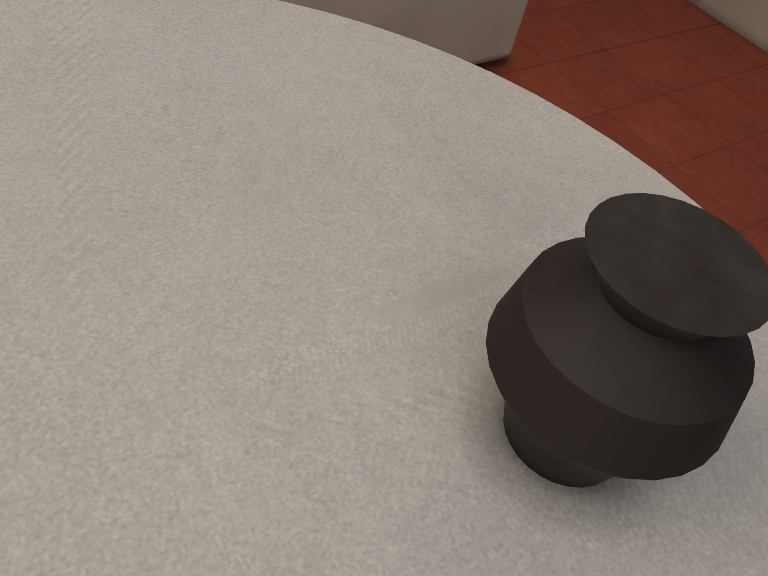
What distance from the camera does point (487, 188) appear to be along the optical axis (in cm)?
78.3

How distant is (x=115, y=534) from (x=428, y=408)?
0.243 meters

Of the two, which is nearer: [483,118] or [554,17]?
[483,118]

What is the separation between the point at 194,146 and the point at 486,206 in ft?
1.001

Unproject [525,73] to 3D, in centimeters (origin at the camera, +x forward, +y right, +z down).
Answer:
(250.4, 48.3, -73.2)

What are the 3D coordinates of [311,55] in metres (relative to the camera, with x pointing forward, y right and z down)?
(0.896, -0.089, -0.284)

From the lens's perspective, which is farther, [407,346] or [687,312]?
[407,346]

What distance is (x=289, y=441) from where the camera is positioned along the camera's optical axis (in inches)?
21.27

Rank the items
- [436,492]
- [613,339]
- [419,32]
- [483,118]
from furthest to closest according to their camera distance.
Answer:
[419,32] → [483,118] → [436,492] → [613,339]

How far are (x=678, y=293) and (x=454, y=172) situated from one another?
1.313 feet

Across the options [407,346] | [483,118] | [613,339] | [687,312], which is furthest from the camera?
[483,118]

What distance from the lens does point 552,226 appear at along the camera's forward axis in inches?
29.91

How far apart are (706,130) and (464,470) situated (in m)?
2.271

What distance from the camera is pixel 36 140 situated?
708mm

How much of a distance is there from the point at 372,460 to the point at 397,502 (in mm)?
37

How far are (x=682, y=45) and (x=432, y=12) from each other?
124.5 cm

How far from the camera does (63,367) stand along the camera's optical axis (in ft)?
1.798

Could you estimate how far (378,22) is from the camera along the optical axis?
6.807 feet

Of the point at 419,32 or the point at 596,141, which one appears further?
the point at 419,32

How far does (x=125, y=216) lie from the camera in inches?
26.06

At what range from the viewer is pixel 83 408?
0.529 metres

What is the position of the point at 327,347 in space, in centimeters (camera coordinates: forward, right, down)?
(60.4, -4.7, 4.9)

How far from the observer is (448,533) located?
20.25 inches
